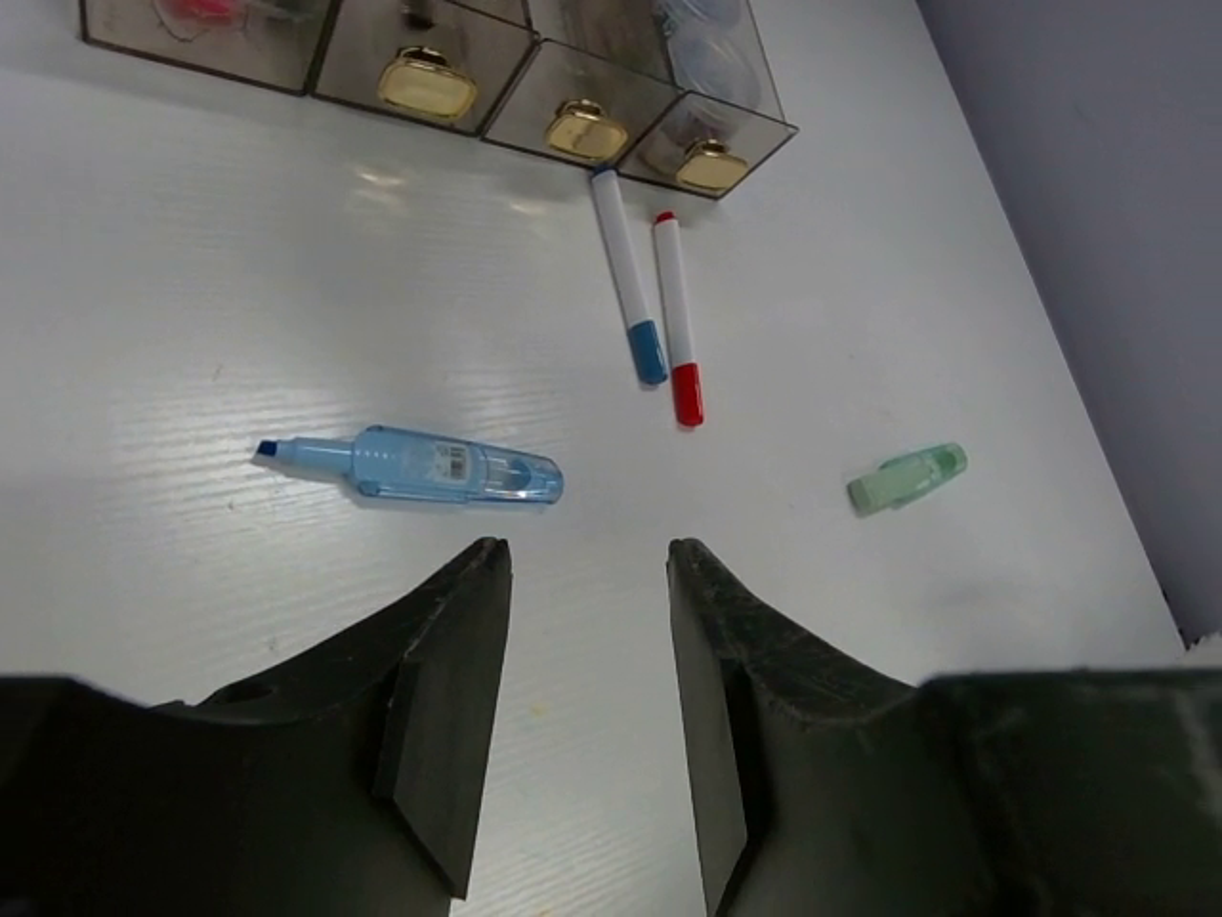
(1) I'd like to know which is nearer the camera: the red-capped pen or the light blue marker at pixel column 388, row 463.
Solution: The light blue marker.
(2) The light blue marker at pixel column 388, row 463: how long?
Solution: 5 inches.
(3) How wide is the light blue marker at pixel column 388, row 463 from the gripper's point of view?
Solution: 1 inch.
